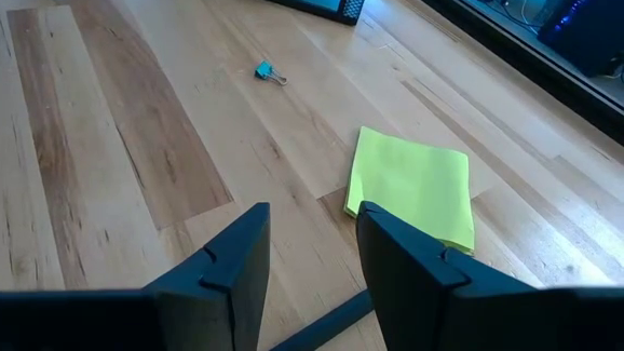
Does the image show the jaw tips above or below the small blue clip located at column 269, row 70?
below
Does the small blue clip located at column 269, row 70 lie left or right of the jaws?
left
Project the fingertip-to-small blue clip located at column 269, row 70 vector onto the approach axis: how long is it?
about 18 centimeters
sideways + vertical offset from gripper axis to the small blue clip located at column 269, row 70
left by 2 centimeters, up by 2 centimeters
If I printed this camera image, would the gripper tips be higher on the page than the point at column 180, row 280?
yes
